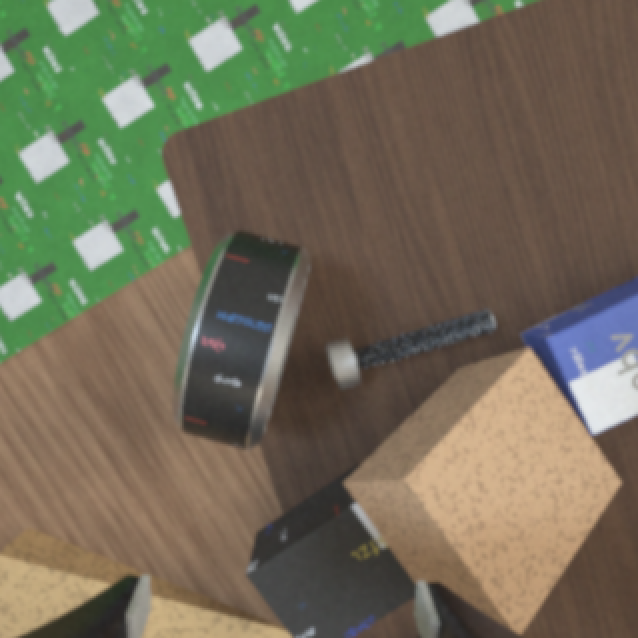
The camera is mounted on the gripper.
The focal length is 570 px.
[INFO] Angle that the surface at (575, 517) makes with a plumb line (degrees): 56°
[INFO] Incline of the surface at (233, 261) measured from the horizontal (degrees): 45°
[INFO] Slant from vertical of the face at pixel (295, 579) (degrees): 90°
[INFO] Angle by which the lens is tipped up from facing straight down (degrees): 3°
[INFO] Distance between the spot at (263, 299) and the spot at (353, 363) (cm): 7 cm
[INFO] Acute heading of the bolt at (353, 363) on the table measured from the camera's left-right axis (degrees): 17°
